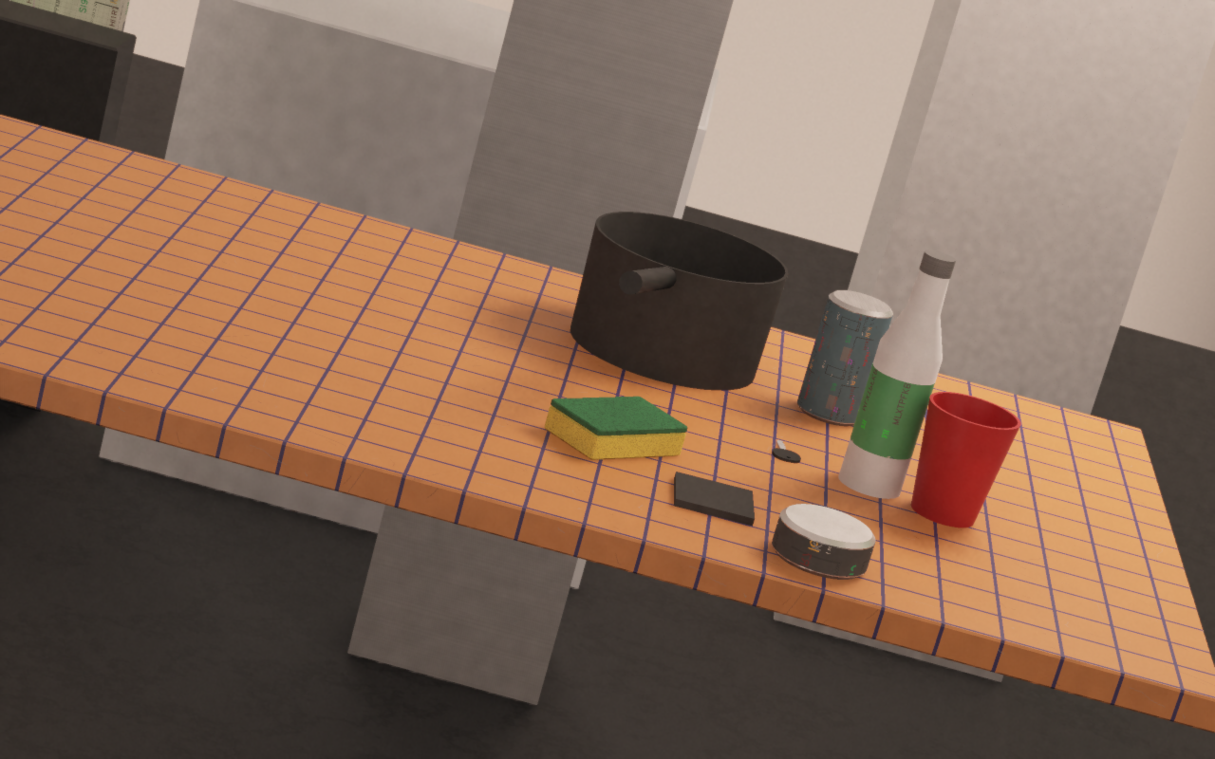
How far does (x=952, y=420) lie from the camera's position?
2630mm

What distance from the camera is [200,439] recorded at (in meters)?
2.432

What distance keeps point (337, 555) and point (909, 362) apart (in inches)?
81.55

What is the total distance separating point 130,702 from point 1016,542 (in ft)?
5.349

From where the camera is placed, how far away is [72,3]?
5755mm

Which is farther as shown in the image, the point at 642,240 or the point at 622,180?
the point at 622,180

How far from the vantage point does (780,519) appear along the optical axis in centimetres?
247.6

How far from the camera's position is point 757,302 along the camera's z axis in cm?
285.2

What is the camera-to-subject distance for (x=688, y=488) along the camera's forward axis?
256.0 cm

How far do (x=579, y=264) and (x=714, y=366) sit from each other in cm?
119.5

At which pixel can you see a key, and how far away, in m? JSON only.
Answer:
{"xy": [785, 453], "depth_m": 2.732}

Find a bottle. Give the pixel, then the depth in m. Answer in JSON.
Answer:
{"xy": [899, 387], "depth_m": 2.657}

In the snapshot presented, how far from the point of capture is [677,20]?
12.871 ft

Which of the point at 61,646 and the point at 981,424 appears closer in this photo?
the point at 981,424

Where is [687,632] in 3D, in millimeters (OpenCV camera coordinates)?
(129, 406, 4653)

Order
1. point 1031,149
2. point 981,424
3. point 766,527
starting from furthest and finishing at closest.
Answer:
point 1031,149
point 981,424
point 766,527

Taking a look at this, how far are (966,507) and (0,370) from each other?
878 millimetres

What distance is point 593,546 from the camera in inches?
95.73

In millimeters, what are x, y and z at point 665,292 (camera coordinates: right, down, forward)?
(57, -85, 2823)
